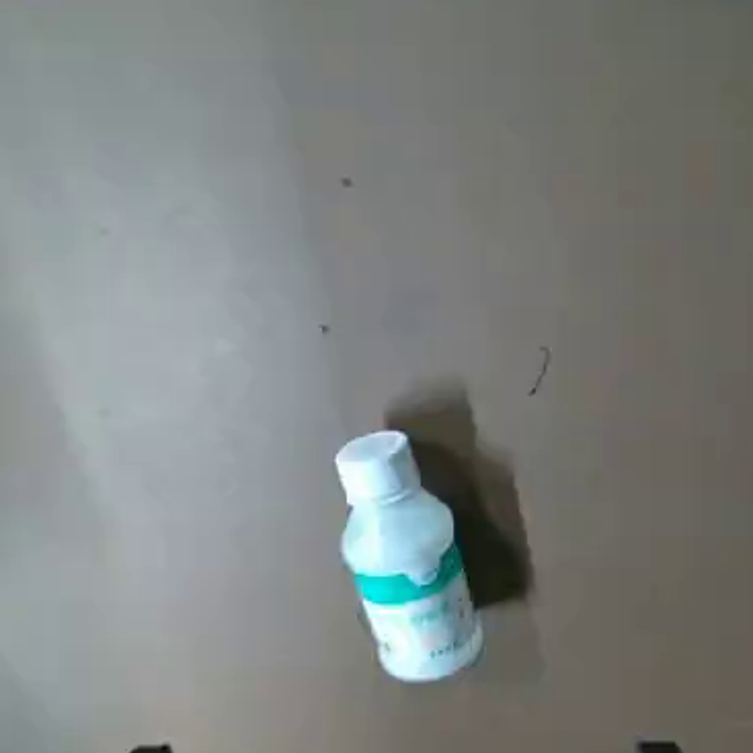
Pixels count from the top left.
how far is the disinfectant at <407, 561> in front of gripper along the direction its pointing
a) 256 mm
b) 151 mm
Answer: b)
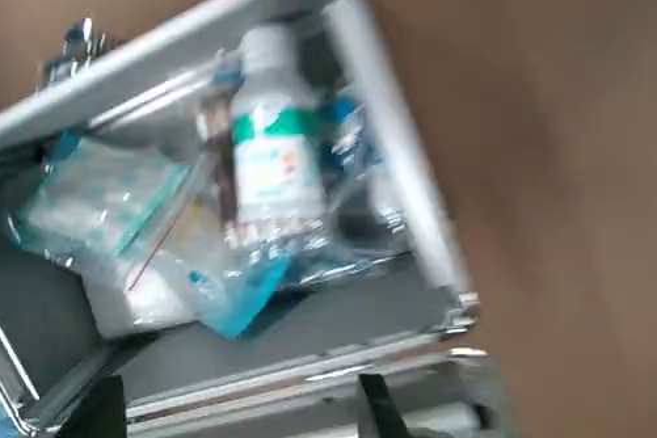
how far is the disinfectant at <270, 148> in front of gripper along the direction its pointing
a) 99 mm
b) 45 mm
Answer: a)
